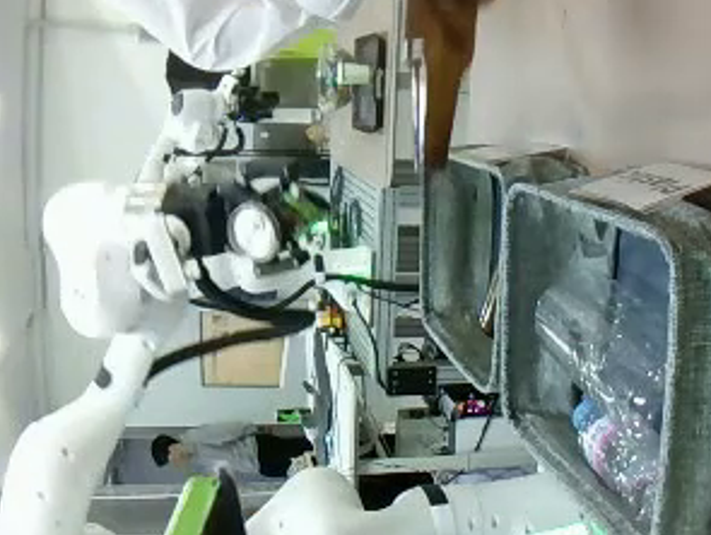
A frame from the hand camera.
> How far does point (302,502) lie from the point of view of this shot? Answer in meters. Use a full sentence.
In this image, the depth of point (302,502) is roughly 1.06 m.
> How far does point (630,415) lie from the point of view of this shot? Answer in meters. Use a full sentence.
In this image, the depth of point (630,415) is roughly 0.61 m.
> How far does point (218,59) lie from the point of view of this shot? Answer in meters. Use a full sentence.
In this image, the depth of point (218,59) is roughly 1.21 m.
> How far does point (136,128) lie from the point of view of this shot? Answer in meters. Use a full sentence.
In this image, the depth of point (136,128) is roughly 5.32 m.
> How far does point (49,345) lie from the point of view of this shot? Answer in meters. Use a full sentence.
In this image, the depth of point (49,345) is roughly 5.21 m.
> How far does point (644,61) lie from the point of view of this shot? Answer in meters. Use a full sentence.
In this image, the depth of point (644,61) is roughly 0.68 m.
